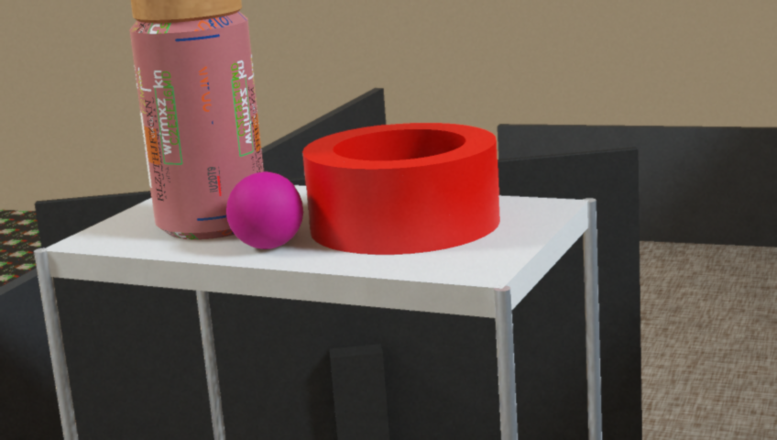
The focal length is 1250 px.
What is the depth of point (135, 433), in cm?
133.0
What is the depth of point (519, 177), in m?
1.286
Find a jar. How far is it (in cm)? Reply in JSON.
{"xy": [195, 110], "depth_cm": 69.6}
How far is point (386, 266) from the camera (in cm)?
65.4
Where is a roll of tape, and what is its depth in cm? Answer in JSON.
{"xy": [402, 190], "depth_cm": 66.0}
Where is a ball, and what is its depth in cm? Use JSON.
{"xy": [265, 210], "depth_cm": 67.3}
